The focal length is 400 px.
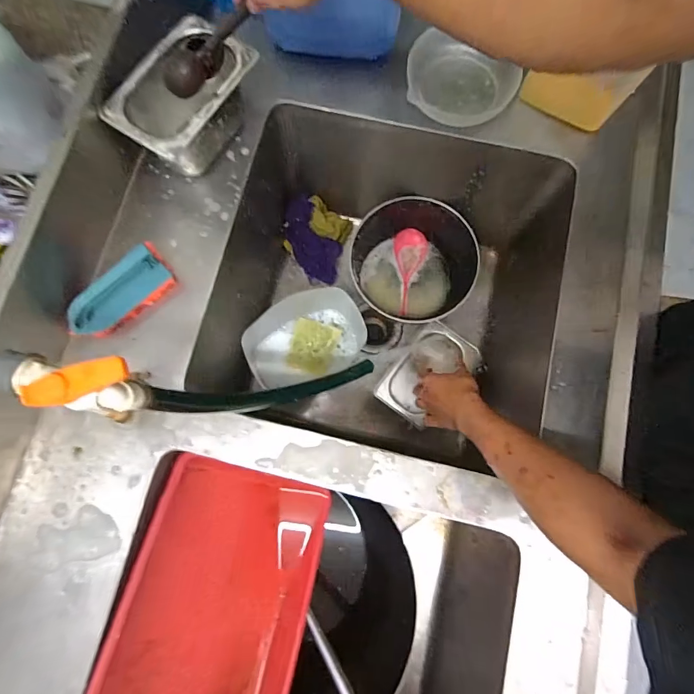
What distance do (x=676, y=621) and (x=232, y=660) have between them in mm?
552

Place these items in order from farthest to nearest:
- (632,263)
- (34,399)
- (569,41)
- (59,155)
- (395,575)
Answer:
(395,575), (632,263), (59,155), (569,41), (34,399)

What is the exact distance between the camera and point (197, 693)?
529 millimetres

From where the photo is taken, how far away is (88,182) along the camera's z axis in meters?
0.62

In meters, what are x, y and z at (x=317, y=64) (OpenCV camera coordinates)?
(-0.044, -0.419, 0.600)

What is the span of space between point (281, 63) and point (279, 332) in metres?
0.42

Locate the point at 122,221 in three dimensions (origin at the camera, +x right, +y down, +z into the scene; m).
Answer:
(-0.305, -0.170, 0.549)

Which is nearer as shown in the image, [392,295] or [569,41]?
[569,41]

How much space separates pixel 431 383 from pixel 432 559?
43.6cm

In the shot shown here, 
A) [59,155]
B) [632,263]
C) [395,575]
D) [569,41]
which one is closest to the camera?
[569,41]

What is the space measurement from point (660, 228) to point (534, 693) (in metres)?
0.57

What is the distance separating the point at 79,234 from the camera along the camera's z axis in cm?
64.9

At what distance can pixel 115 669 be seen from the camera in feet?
1.59

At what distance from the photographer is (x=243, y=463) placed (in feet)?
1.61

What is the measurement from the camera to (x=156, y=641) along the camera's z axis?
0.52m

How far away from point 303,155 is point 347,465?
513mm

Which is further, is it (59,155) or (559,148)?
(559,148)

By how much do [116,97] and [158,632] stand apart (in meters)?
0.67

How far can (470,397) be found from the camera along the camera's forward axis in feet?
1.73

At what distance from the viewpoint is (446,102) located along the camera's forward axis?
573 mm

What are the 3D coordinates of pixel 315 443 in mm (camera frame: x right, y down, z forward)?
(-38, 118, 495)

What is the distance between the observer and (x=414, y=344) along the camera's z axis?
73.9 centimetres

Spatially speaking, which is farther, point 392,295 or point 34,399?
point 392,295
